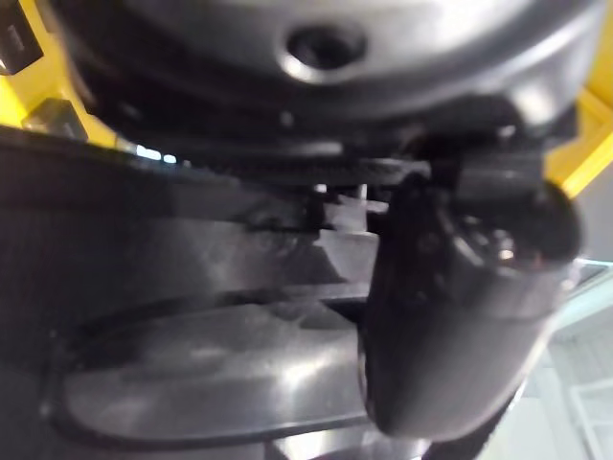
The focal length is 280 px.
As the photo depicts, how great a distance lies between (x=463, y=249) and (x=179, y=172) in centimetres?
6.4

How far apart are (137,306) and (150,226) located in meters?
0.021

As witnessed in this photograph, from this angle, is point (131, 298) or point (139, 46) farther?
point (131, 298)

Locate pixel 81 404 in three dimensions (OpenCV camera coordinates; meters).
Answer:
(-0.058, 0.039, 0.069)

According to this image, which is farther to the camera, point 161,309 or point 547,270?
point 161,309

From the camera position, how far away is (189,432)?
82mm

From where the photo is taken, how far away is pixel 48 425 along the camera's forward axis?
6.5 centimetres

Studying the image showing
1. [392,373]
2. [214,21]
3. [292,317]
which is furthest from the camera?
[292,317]

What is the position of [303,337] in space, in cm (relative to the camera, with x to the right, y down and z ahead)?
(-0.5, 2.9, 9.1)

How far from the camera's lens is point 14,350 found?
61mm

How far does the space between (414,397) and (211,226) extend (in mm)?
65

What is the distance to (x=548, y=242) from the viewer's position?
0.158 ft

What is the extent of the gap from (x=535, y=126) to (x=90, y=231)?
9.1 centimetres

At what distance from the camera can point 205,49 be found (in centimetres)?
4.2

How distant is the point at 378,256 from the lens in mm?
67

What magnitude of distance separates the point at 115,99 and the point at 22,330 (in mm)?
54

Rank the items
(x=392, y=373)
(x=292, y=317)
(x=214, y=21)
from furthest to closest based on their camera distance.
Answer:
(x=292, y=317)
(x=392, y=373)
(x=214, y=21)

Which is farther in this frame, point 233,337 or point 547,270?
point 233,337

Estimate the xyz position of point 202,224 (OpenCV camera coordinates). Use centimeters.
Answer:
(-3.1, -0.6, 7.6)

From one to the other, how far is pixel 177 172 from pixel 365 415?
9.7 centimetres

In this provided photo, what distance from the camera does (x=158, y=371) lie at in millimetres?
76

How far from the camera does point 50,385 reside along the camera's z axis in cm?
6.4

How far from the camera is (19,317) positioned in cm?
6.1
